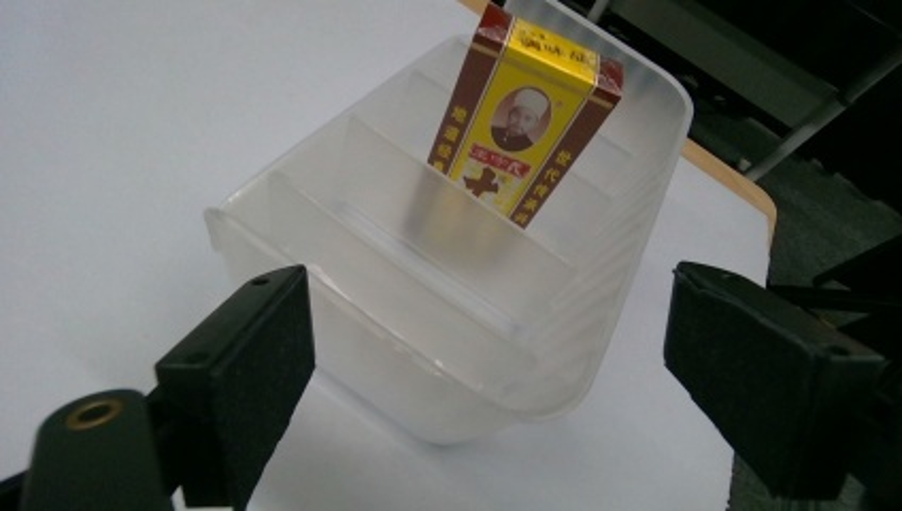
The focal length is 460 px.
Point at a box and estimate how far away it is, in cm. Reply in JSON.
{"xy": [537, 90], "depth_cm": 17.6}
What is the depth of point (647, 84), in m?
0.273
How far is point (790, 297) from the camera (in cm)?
121.4
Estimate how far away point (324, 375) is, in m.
0.209
